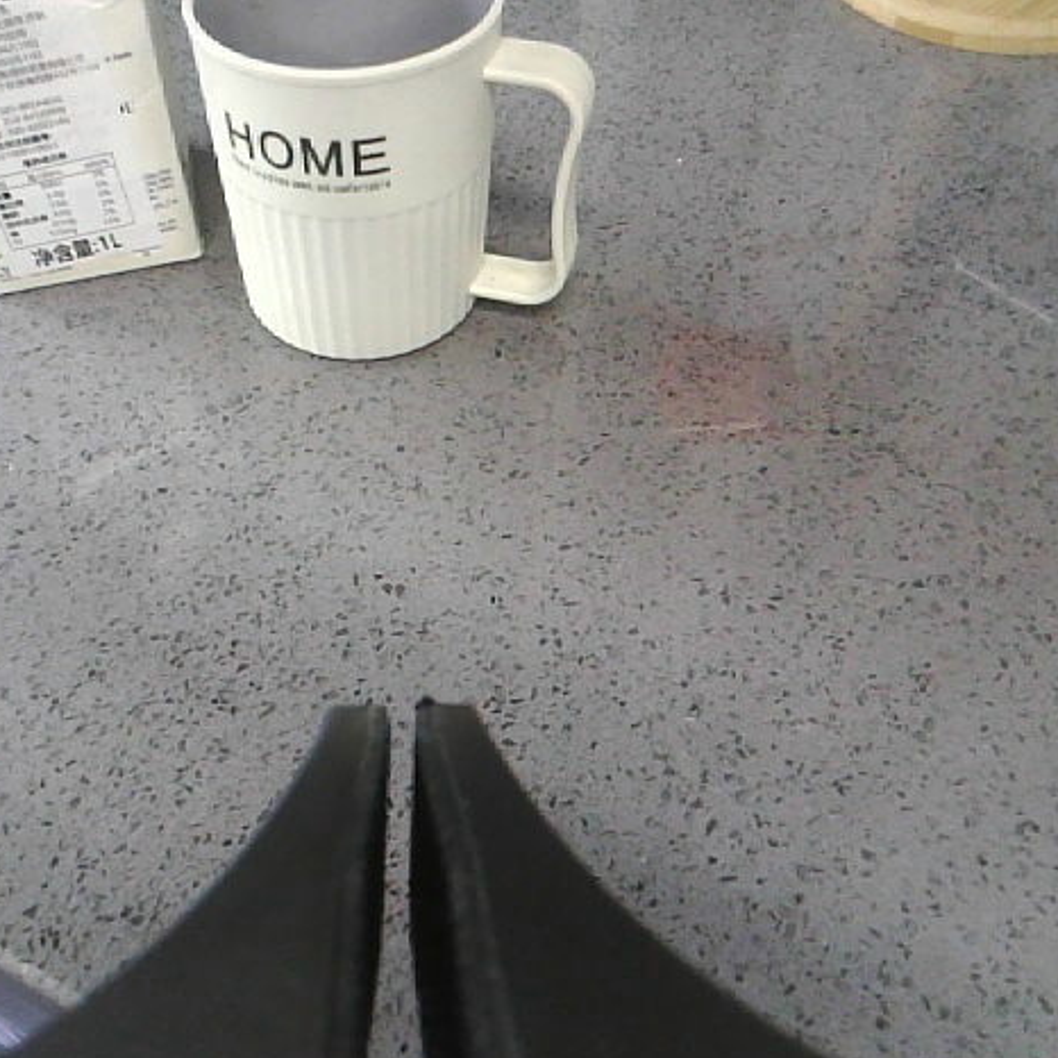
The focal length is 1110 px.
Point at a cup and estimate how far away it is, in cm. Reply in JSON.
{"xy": [350, 110], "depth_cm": 27.4}
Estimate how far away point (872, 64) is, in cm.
43.8
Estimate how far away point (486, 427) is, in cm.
32.4
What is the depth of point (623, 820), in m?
0.25
